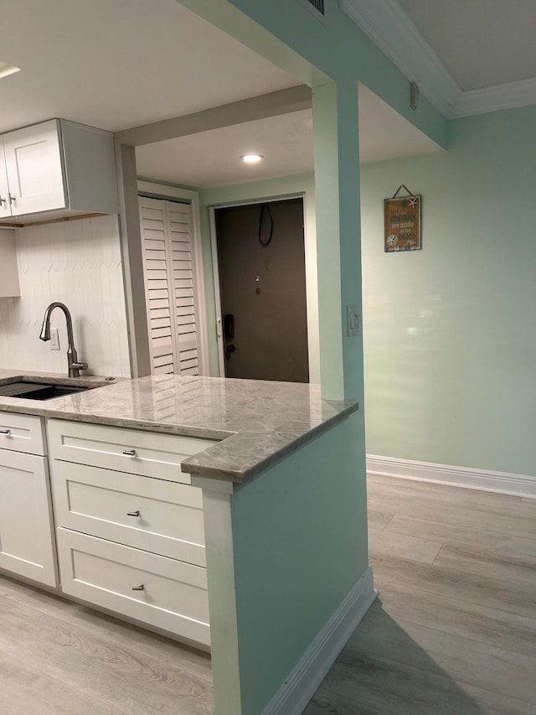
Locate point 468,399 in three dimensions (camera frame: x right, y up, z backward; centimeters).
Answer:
(128, -27, -347)

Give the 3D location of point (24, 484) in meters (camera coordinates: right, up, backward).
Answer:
(-1.06, -0.55, -2.37)

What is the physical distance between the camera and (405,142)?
10.1 ft

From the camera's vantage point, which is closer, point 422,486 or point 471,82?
point 471,82

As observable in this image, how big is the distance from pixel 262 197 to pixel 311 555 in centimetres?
296

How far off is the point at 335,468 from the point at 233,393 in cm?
59

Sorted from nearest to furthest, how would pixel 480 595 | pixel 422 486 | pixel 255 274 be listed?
pixel 480 595, pixel 422 486, pixel 255 274

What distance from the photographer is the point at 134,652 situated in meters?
2.06

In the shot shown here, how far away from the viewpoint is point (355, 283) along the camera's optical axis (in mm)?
2176

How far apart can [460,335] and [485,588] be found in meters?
1.59

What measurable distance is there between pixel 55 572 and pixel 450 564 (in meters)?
1.80

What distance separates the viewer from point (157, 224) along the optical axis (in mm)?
4012

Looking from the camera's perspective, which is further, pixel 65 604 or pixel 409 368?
pixel 409 368

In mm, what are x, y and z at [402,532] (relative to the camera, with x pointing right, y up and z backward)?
(725, -944, -2932)

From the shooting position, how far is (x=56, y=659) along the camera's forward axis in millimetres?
2037

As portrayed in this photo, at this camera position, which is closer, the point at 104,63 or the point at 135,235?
the point at 104,63

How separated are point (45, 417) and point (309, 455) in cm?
115

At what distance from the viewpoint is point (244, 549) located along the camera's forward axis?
149 centimetres

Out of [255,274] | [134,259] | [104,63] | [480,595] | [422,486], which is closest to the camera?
[104,63]

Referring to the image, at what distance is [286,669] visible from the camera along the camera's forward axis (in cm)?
172

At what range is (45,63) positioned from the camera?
6.27 ft

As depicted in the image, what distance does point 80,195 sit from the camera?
2590 millimetres

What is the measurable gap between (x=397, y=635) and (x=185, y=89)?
2322mm
